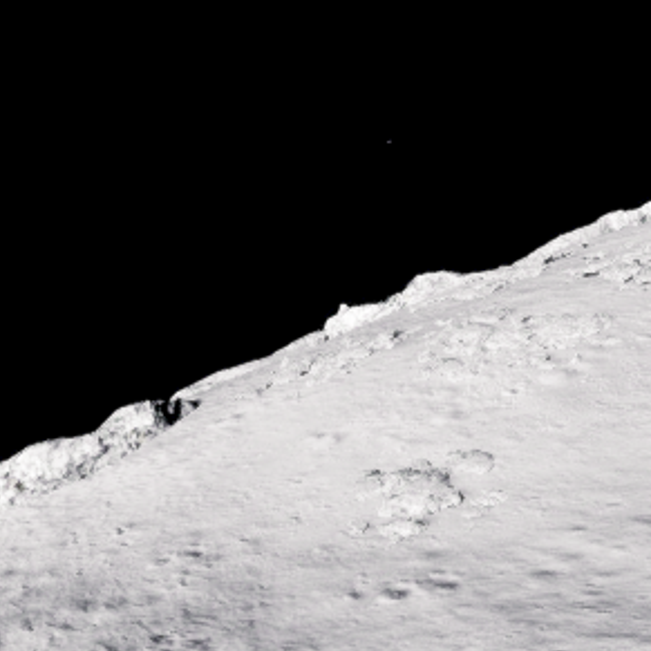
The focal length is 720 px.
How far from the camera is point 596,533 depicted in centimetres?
1770

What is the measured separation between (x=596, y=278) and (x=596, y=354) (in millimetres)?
11284

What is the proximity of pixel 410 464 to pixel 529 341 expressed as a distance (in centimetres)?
988

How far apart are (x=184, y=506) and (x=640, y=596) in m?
17.1

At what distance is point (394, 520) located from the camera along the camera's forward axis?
2142 centimetres

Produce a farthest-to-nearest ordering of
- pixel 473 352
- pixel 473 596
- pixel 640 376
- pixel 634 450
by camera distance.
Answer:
pixel 473 352
pixel 640 376
pixel 634 450
pixel 473 596

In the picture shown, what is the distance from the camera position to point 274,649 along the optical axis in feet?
51.9

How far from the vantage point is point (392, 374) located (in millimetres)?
34113

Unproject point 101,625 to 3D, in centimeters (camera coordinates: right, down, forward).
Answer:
(-606, 802, 1910)

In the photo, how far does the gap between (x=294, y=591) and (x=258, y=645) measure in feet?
8.19

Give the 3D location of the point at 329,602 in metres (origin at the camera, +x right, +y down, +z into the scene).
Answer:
(0.02, 6.57, 17.46)

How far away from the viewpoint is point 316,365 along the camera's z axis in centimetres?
3886

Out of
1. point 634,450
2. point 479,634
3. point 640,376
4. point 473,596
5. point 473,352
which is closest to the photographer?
point 479,634

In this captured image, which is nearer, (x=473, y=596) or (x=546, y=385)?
(x=473, y=596)

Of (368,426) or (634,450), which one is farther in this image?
(368,426)

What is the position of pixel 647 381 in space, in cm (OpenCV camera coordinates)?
(1087, 187, 2589)

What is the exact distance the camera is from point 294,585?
62.0 feet

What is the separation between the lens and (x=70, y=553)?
25507 millimetres

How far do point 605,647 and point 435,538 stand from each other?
7109 mm

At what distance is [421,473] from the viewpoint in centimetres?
2327

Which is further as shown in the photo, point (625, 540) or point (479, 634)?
point (625, 540)

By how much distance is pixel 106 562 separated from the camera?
23.8 meters

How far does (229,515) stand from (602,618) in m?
14.1
